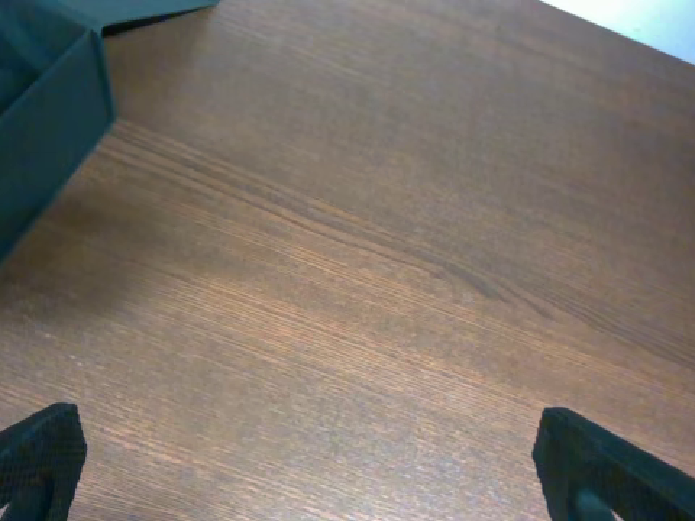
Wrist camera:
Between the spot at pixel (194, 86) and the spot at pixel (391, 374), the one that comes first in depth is the spot at pixel (391, 374).
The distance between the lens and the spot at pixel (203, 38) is 40.7 cm.
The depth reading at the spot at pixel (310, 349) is 31.6 cm.
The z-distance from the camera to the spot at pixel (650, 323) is 41.5 cm.
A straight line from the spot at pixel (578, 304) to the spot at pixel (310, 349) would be 23.1 cm long.
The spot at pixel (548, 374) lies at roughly 36.3 cm from the camera.
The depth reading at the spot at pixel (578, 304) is 40.0 cm.
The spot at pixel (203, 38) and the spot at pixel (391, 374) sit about 32.9 cm from each other.
